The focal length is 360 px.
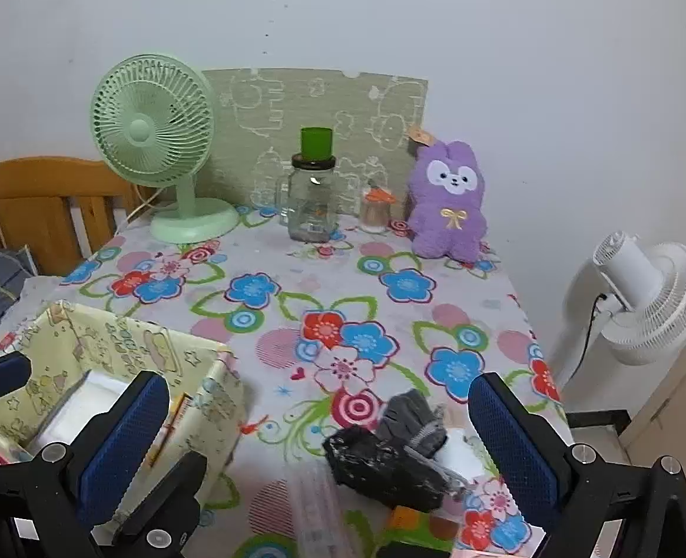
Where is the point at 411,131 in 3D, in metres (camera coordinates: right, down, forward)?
(0.129, -0.267, 0.616)

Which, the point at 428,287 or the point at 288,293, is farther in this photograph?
the point at 428,287

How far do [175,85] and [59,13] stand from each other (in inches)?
22.11

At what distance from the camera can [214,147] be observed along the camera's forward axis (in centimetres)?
66.8

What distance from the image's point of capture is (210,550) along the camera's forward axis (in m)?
0.200

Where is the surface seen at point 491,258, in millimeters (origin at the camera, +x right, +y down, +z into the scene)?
(267, -35, 611)

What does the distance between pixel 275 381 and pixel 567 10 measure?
799 millimetres

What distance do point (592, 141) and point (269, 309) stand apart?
70.6 cm

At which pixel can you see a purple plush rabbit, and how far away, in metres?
(447,204), 0.566 metres

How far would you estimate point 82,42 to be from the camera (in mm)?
523

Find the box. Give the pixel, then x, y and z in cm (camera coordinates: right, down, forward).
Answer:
(114, 339), at (-19.9, 5.5, 27.0)

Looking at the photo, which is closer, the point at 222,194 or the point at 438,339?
the point at 438,339

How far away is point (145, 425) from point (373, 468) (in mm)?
209

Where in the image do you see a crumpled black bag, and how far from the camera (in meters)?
(379, 464), 0.251 meters

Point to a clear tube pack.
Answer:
(320,527)

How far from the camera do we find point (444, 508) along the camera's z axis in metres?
0.247

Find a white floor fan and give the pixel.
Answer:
(643,297)

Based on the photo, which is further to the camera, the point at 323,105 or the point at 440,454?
the point at 323,105

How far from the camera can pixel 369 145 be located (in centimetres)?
64.9

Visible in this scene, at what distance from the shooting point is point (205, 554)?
195 mm

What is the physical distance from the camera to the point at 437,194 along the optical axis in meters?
0.571

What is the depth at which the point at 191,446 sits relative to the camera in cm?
19.6
